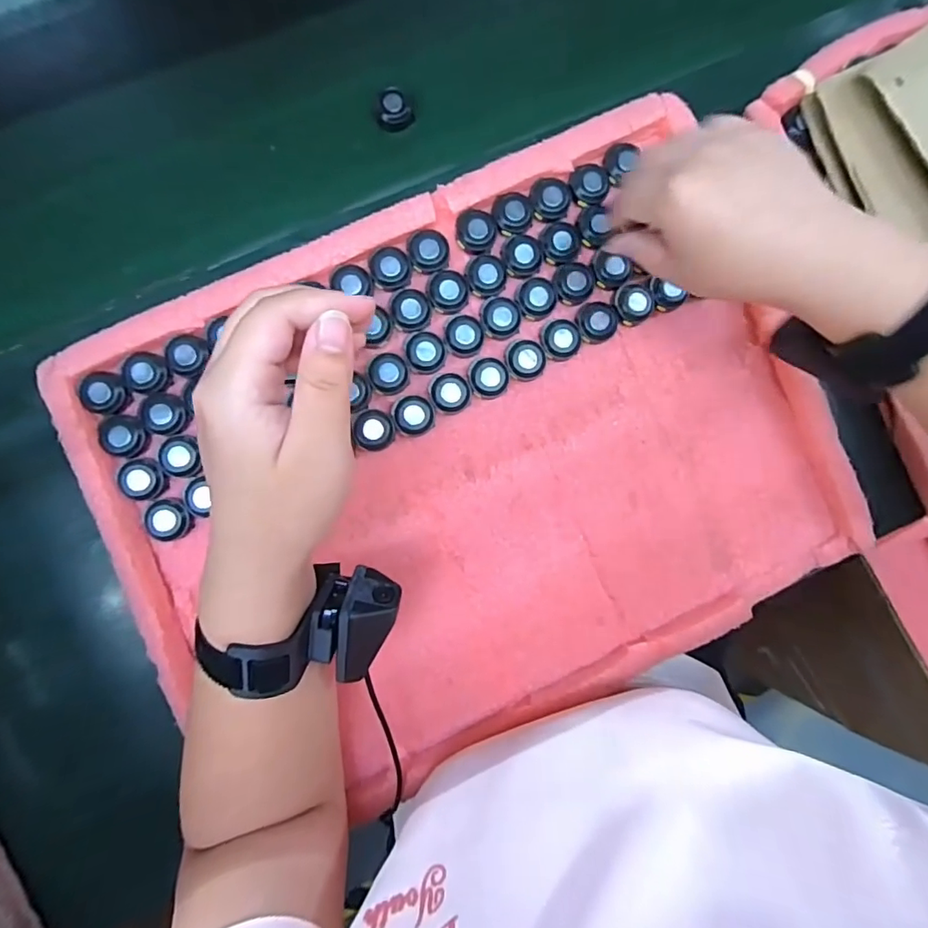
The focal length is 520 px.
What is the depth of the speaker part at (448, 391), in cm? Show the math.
Edges: (430, 393), (470, 393)
Physical size ≈ 2.9 cm
Size in pixels = 470 − 430 = 40 px
Depth = focal length × physical size / size in pixels = 520 × 2.9 / 40 = 37.7 cm
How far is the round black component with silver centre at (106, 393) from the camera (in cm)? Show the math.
Edges: (77, 393), (129, 393)
Physical size ≈ 3.5 cm
Size in pixels = 129 − 77 = 52 px
Depth = focal length × physical size / size in pixels = 520 × 3.5 / 52 = 35.0 cm
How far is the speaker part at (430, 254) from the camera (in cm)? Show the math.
Edges: (428, 229), (428, 274)
Physical size ≈ 3.2 cm
Size in pixels = 274 − 229 = 45 px
Depth = focal length × physical size / size in pixels = 520 × 3.2 / 45 = 37.0 cm
